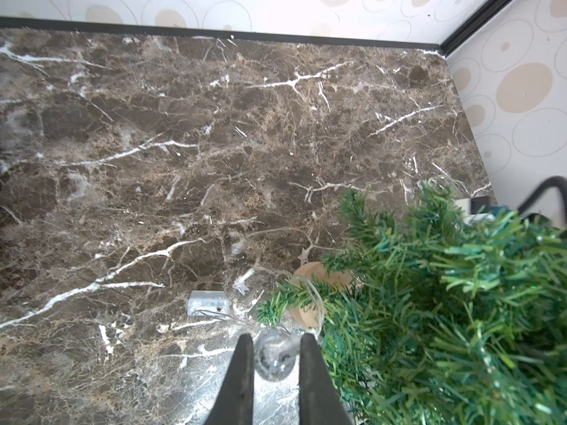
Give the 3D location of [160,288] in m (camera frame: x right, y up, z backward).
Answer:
(-0.185, -0.106, -0.349)

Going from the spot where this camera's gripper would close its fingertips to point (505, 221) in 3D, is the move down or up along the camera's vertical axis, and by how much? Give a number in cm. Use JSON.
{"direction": "up", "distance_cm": 4.6}

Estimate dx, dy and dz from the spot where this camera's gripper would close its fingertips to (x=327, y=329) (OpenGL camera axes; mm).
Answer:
(39, -39, -101)

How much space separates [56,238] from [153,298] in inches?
6.04

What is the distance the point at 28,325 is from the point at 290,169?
0.434 metres

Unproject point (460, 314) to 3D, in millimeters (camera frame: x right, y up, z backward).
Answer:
(105, -56, -145)

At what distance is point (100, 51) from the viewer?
388 millimetres

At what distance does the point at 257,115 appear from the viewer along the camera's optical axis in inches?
18.09

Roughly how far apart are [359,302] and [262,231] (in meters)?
0.239

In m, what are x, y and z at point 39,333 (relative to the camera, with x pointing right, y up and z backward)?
(-0.315, -0.146, -0.294)

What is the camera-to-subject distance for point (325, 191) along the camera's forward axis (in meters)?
0.475

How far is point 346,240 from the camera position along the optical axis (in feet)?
1.534

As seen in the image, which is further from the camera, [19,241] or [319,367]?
[19,241]

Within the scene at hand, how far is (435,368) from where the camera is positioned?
0.131 metres

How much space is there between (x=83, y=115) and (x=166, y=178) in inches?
6.01

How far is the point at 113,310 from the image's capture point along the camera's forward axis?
1.066 ft

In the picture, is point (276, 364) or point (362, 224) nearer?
point (276, 364)

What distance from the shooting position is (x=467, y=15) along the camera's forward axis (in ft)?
2.131

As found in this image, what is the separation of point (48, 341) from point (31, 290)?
66mm

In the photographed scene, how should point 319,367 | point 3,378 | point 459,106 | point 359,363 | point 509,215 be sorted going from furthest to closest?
1. point 459,106
2. point 3,378
3. point 359,363
4. point 509,215
5. point 319,367

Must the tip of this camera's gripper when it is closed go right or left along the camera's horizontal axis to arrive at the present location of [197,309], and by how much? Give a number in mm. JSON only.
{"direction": "left", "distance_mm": 128}

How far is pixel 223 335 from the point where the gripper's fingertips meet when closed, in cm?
31.1

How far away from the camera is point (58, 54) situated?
365 millimetres

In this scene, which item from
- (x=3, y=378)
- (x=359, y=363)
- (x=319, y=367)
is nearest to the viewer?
(x=319, y=367)

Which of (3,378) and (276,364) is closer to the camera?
(276,364)

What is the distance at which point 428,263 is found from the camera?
0.160 m

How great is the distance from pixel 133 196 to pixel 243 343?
36.0 centimetres
